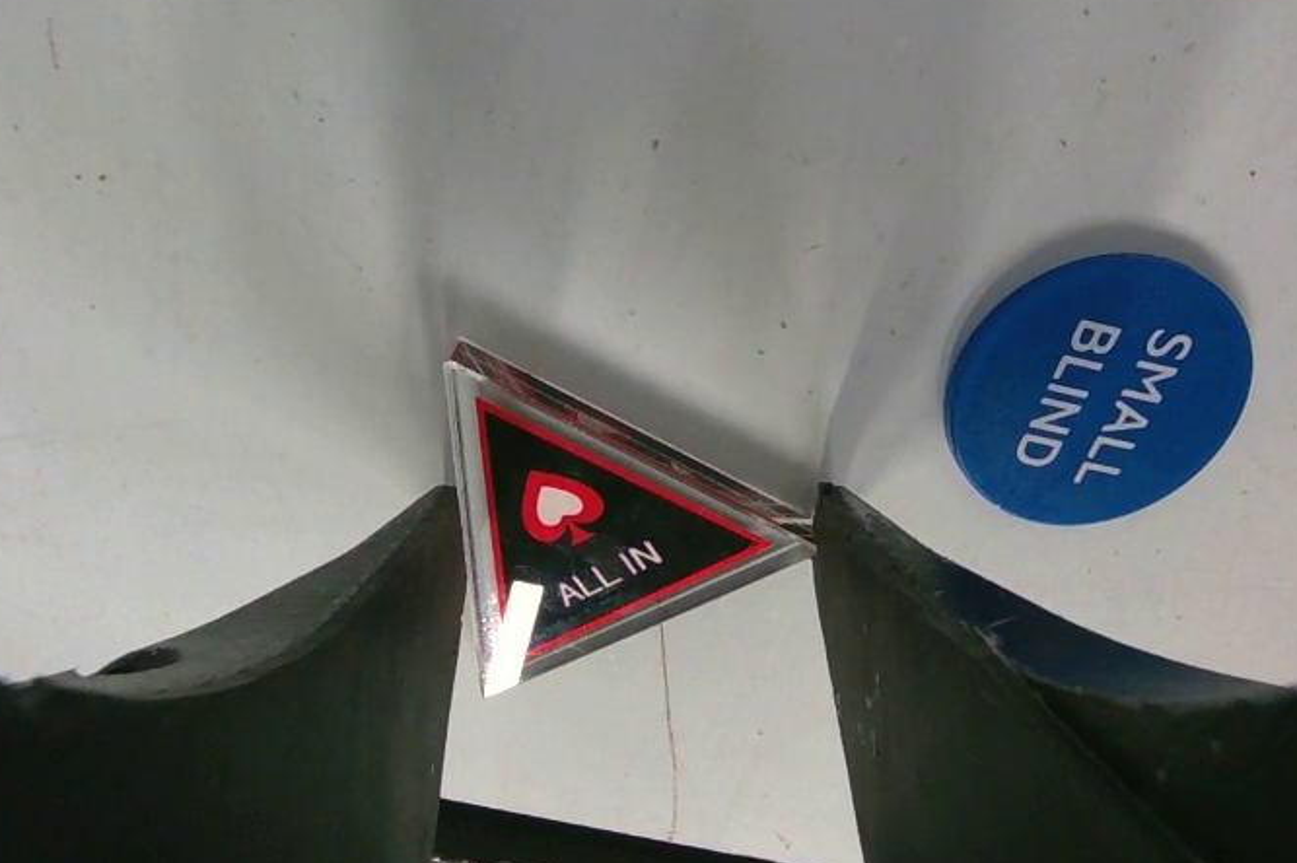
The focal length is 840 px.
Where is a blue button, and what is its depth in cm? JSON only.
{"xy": [1101, 376], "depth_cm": 13.5}
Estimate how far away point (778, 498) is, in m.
0.149
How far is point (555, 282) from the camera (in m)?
0.131
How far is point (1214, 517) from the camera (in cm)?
15.1
